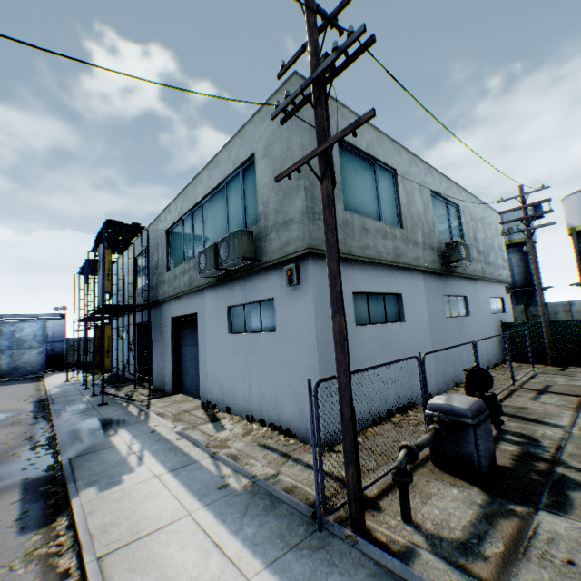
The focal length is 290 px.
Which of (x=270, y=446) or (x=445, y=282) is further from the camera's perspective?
(x=445, y=282)

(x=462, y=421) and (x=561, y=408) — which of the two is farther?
(x=561, y=408)

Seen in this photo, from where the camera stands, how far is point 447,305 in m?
13.4

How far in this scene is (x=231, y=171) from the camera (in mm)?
10539

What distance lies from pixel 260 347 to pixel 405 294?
5586 millimetres

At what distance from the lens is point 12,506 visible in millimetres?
5992

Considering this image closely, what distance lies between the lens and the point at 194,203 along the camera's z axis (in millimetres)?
13023

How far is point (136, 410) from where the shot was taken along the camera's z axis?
40.0ft

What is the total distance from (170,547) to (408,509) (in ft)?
11.8

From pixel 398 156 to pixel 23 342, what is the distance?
37.4 metres

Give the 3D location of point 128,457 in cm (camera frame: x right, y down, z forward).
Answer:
(-421, 432, 754)

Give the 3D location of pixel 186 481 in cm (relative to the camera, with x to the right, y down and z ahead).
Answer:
(-218, 400, 609)

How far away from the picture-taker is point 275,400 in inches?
336

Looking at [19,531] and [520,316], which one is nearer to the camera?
[19,531]

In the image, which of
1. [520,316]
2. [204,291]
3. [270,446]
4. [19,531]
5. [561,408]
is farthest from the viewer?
[520,316]

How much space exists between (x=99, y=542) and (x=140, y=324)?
59.6 ft

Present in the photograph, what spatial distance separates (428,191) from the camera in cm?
1291

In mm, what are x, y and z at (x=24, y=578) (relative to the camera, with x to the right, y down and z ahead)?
(-3756, 4077, 4109)

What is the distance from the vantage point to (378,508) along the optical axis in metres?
4.78

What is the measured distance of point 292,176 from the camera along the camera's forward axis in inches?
314

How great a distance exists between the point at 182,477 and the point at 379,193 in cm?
1016

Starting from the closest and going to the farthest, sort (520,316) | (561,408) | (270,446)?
(270,446) → (561,408) → (520,316)

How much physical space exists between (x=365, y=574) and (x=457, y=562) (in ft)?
3.89
